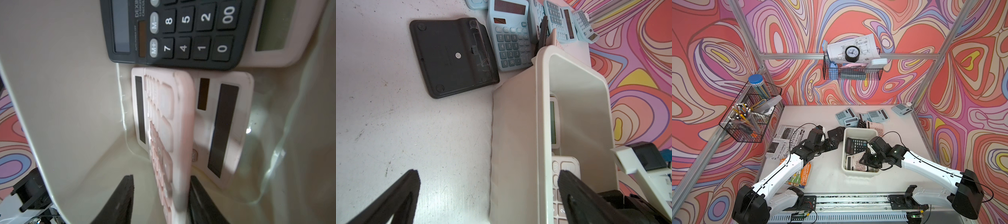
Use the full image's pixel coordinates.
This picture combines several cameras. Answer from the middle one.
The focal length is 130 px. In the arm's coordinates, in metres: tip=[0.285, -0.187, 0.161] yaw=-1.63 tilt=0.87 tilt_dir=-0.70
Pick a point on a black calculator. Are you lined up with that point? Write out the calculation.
Black calculator: at (448, 56)
Going straight down, the gripper lands at: (442, 152)
Error right in the picture ~ -0.007 m (as if seen from straight overhead; perspective puts the point's pixel right of the landing spot)
Error up in the picture ~ 0.145 m
Picture right, in the arm's axes = (cos(yaw), sin(yaw)) = (cos(-1.63), sin(-1.63)) = (-0.059, -0.998)
Picture up, in the arm's axes = (-sin(yaw), cos(yaw)) = (0.998, -0.059)
Move = error right * picture right + error up * picture up = -0.007 * (-0.059, -0.998) + 0.145 * (0.998, -0.059) = (0.145, -0.002) m
New position = tip + move = (0.285, -0.187) + (0.145, -0.002) = (0.430, -0.189) m
Length of the move = sqrt(0.145**2 + (-0.002)**2) = 0.145 m
Lined up (within 0.02 m)? 0.145 >= 0.02, so no
